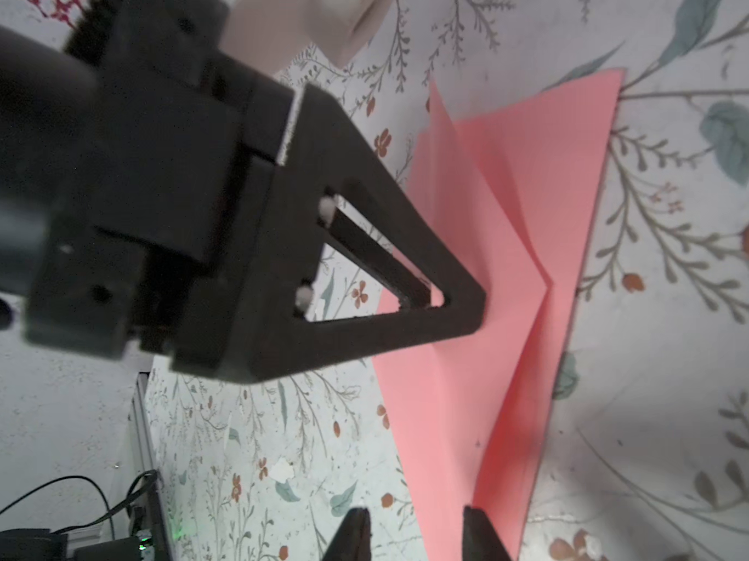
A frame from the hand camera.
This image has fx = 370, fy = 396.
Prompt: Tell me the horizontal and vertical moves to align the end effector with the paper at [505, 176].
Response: right 3.6 cm / up 7.0 cm

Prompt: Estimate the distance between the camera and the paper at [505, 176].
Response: 14.2 cm

